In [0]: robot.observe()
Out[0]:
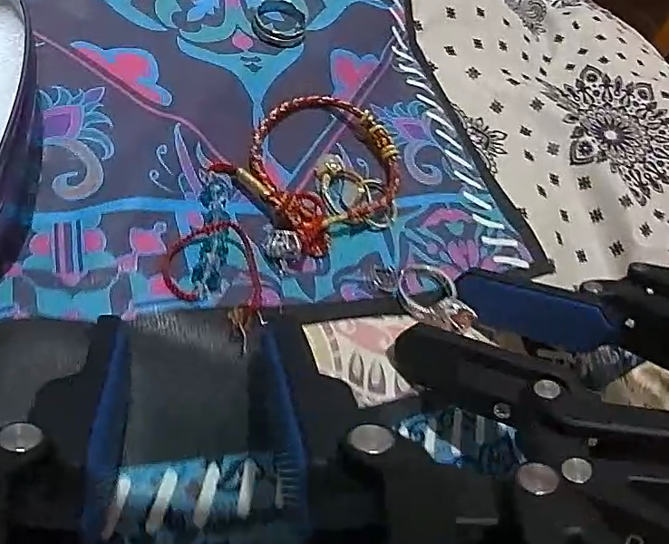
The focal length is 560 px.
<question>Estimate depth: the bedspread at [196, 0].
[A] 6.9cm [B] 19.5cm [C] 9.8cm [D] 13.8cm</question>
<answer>[B]</answer>
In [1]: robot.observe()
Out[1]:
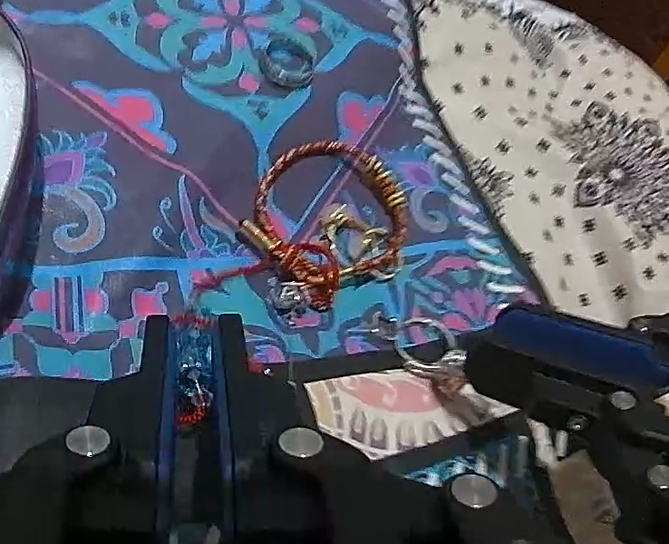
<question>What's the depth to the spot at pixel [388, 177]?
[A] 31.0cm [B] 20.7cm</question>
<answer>[B]</answer>
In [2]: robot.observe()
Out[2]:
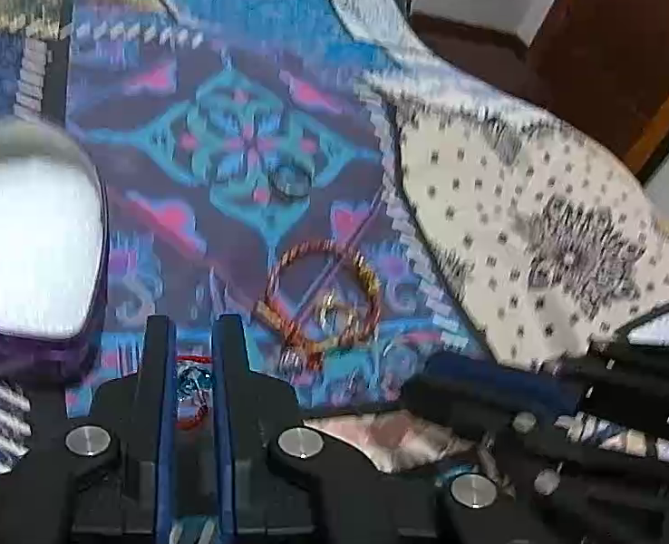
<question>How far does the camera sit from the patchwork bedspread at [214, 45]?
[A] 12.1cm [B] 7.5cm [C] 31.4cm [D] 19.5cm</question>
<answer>[C]</answer>
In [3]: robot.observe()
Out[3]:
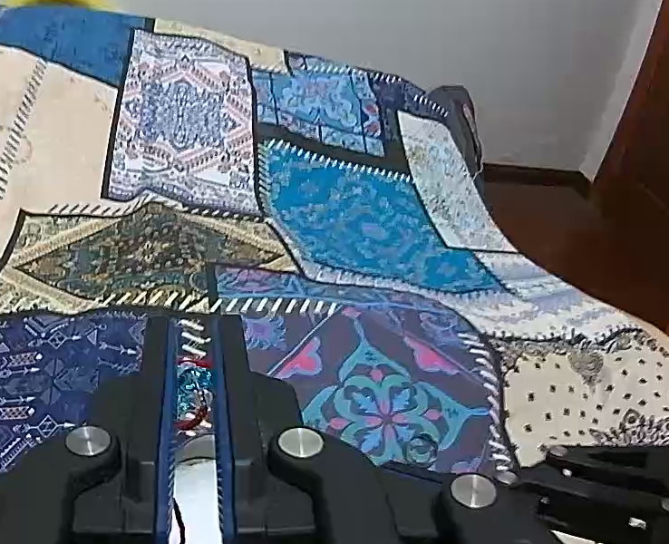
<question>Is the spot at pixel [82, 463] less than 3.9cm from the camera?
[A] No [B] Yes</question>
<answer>[A]</answer>
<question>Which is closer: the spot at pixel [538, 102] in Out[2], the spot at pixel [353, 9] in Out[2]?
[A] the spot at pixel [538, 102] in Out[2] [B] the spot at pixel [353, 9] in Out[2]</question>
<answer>[B]</answer>
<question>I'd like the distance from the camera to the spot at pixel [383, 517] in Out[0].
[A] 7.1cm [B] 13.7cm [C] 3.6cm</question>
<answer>[A]</answer>
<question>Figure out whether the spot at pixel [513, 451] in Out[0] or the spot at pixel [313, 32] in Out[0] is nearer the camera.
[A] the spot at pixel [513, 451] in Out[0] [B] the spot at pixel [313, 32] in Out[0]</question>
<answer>[A]</answer>
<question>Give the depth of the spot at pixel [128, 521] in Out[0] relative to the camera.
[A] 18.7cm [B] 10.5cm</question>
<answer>[B]</answer>
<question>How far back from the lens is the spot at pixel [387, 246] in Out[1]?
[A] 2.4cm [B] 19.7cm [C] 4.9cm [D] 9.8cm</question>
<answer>[B]</answer>
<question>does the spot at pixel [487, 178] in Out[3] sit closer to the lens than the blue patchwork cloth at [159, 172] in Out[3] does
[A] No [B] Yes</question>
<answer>[A]</answer>
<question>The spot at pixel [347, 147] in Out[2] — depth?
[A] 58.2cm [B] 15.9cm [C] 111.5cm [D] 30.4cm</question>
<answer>[D]</answer>
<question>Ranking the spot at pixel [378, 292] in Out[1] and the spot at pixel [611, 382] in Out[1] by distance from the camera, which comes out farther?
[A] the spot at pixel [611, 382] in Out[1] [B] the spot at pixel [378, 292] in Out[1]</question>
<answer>[B]</answer>
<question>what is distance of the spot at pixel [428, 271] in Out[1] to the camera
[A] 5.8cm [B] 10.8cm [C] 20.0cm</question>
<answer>[C]</answer>
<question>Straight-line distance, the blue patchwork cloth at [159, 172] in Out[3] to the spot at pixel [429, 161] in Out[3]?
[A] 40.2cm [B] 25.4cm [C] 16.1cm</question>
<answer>[A]</answer>
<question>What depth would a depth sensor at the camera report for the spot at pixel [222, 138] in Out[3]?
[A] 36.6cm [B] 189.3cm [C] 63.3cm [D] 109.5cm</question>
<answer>[C]</answer>
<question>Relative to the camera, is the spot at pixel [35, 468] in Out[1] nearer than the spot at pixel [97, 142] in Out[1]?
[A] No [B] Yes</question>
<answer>[B]</answer>
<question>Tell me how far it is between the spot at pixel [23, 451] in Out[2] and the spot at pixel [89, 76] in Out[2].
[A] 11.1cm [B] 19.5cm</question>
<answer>[B]</answer>
